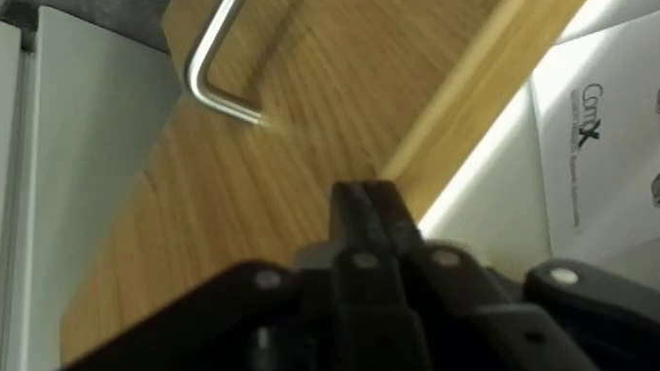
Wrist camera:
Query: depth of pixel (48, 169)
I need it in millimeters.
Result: 593
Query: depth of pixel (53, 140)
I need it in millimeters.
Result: 639
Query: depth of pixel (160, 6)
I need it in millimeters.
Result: 976
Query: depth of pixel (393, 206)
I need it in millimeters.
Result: 156
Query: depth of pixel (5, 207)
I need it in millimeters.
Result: 525
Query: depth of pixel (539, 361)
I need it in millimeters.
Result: 99
